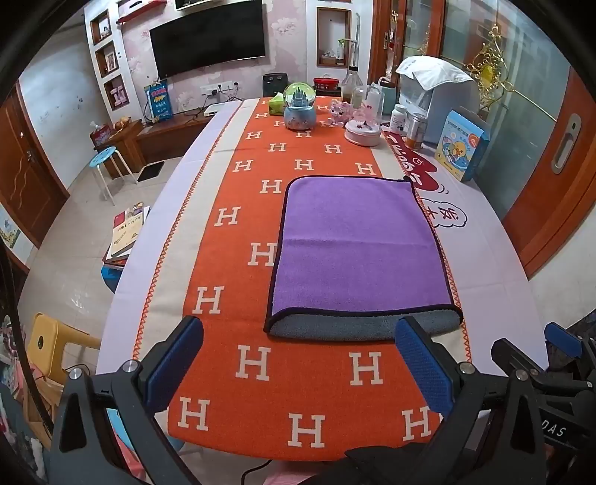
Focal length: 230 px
**Question:** what depth is the spot at [182, 311] at
**Answer:** 31.7 centimetres

**Question:** Depth of the spot at [300, 118] from the viewer?
**Answer:** 60.1 centimetres

**Question:** From the spot at [300, 118], how far is the spot at [238, 271]?
**Answer:** 50.5 centimetres

**Question:** Give me the direct distance from the spot at [182, 311] to the spot at [446, 320].
**Answer:** 40.3 centimetres

